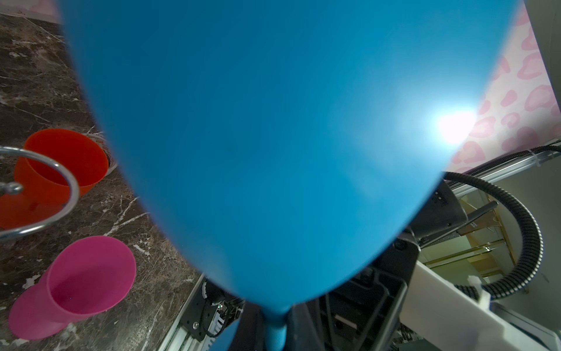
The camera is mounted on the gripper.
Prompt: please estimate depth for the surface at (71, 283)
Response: 28.3 cm

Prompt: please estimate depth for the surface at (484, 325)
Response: 11.8 cm

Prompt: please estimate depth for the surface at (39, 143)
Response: 25.8 cm

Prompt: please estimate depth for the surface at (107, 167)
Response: 29.7 cm

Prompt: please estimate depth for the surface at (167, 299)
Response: 43.3 cm

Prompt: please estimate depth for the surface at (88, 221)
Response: 38.2 cm

